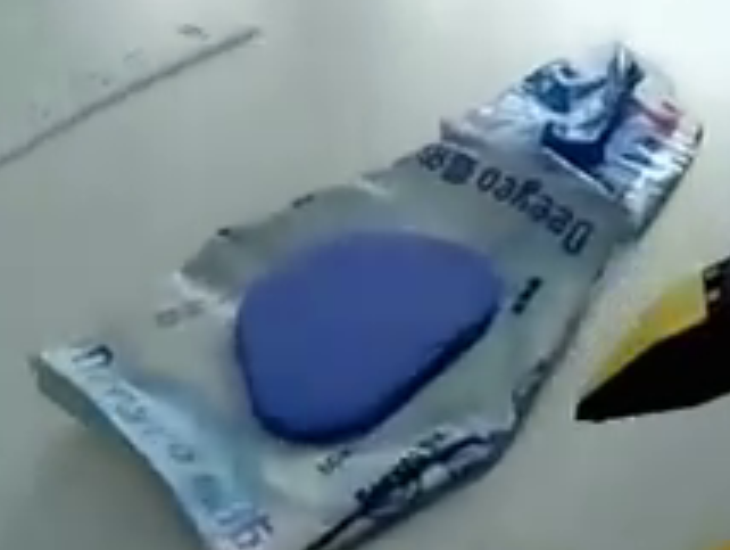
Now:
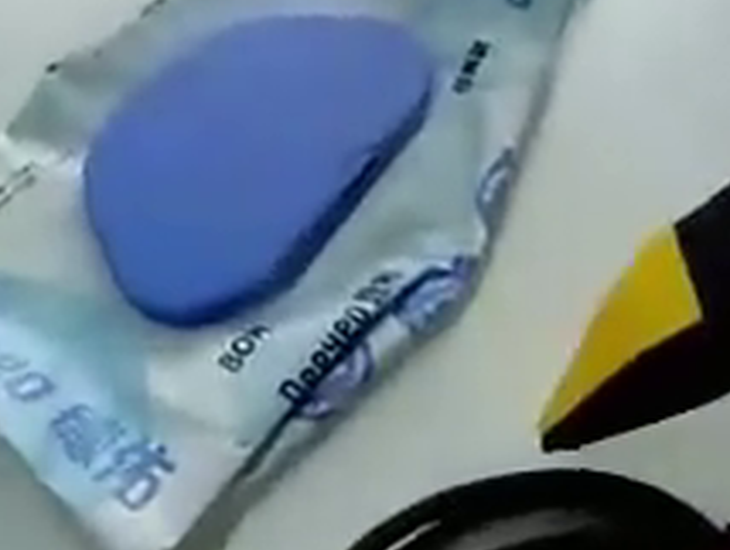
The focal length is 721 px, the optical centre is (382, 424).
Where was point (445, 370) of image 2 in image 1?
[470, 508]
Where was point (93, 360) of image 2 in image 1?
[226, 447]
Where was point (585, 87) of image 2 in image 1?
[610, 320]
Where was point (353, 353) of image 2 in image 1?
[409, 481]
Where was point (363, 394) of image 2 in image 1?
[411, 510]
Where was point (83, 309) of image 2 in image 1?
[223, 411]
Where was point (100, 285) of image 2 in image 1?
[238, 399]
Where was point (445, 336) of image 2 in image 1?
[475, 483]
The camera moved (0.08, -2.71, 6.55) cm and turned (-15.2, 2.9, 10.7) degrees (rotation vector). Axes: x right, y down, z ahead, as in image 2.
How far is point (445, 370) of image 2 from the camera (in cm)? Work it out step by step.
In image 1: (470, 508)
Lens distortion: small
Without the rotation = (470, 508) rotated by (15.2, -2.9, -10.7) degrees = (430, 302)
Shift in y = 302 - 370 = -68 px
Pixels from centre = 302 - 424 = -122 px
Depth = (focal length * move down - pixels from centre * move ahead) / shift = (721 * (-2.71) - (-122) * 6.55) / (-68) = (-1953.91 - (-799.1)) / (-68) = -1154.81 / (-68) = 17.0 cm
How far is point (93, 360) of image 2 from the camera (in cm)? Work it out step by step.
In image 1: (226, 447)
Lens distortion: too large to triangulate
Estimated depth: about 15.3 cm
